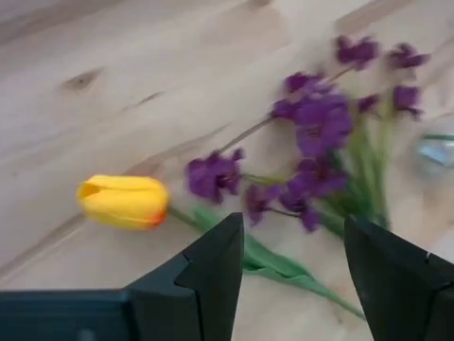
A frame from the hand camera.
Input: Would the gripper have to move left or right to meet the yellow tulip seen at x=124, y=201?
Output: left
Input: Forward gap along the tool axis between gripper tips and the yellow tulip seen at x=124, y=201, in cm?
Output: 5.5
